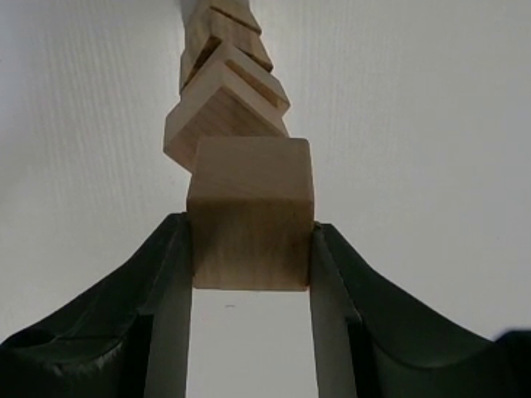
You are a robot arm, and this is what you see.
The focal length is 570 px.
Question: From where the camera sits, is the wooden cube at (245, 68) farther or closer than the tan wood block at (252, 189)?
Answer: Farther

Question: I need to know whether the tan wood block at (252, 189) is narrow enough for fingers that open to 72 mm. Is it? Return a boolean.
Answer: True

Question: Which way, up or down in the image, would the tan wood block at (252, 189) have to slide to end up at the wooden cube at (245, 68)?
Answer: Up

